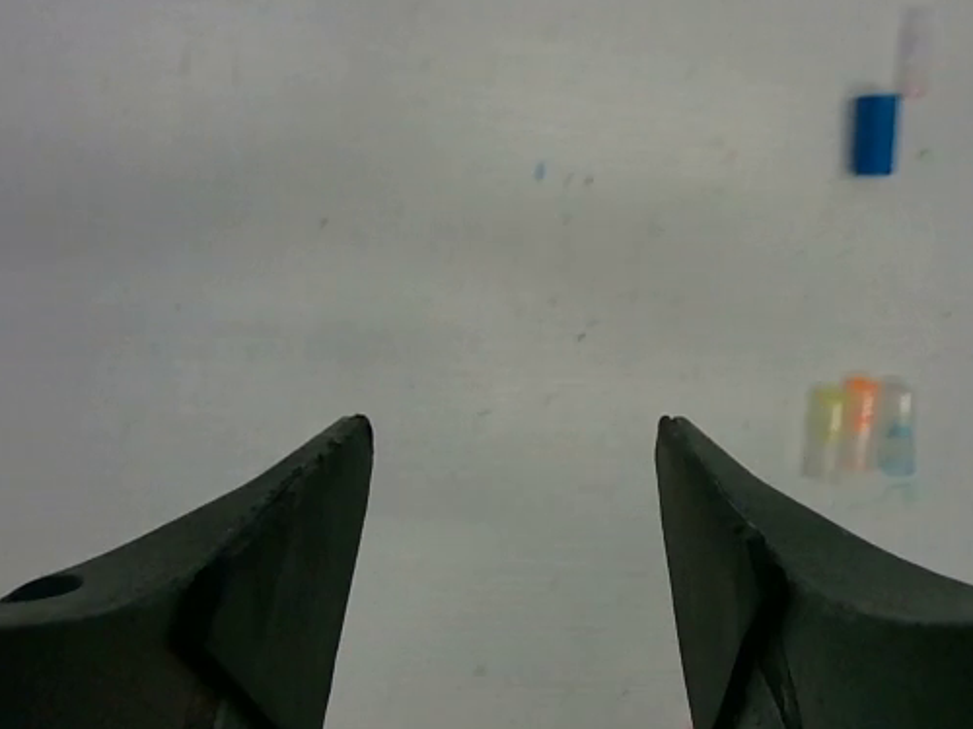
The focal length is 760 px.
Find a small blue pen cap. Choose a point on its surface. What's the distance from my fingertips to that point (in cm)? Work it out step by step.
Where the fingertips would meet: at (524, 434), depth ≈ 14.8 cm
Small blue pen cap: at (876, 109), depth ≈ 28.7 cm
Forward = object depth − fingertip depth = 28.7 − 14.8 = 13.9 cm
Right of the fingertips ≈ 12.6 cm
Down from the fingertips ≈ -10.0 cm
Distance = √(forward² + right² + down²) = √(13.9² + 12.6² + (-10.0)²) = 21.3 cm
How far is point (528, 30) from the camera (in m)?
0.263
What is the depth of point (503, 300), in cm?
28.0
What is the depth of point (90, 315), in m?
0.249
